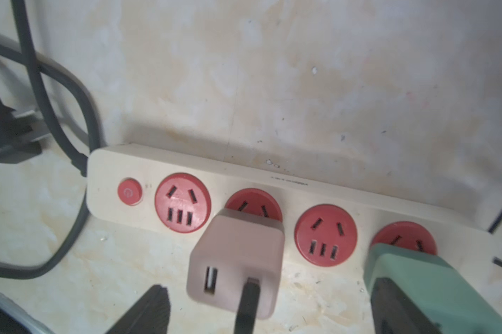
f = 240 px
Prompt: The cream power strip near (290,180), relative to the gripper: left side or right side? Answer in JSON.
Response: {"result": "right"}

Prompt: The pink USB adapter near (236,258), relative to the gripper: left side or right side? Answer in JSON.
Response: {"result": "left"}

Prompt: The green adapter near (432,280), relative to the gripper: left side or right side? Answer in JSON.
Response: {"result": "right"}

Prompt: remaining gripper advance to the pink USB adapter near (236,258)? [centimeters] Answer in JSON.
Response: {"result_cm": 1.2}

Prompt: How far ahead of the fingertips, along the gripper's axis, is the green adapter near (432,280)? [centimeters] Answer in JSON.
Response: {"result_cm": 1.3}

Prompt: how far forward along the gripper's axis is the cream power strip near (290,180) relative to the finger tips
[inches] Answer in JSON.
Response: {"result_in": 2.6}

